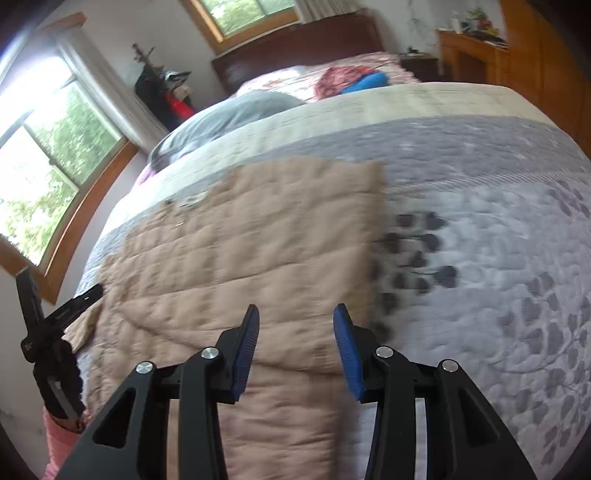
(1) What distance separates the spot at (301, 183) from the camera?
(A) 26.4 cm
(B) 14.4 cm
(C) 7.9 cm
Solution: (A)
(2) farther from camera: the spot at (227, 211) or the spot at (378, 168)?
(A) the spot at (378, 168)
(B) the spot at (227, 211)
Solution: (B)
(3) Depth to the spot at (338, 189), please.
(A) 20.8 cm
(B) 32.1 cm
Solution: (A)
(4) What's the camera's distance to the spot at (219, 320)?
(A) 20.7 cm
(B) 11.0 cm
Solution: (A)
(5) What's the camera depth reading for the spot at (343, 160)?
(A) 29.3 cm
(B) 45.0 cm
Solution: (A)
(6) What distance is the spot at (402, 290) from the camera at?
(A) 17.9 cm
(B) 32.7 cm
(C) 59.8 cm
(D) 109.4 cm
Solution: (A)
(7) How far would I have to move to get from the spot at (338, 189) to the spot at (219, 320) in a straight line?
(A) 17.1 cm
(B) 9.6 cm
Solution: (A)
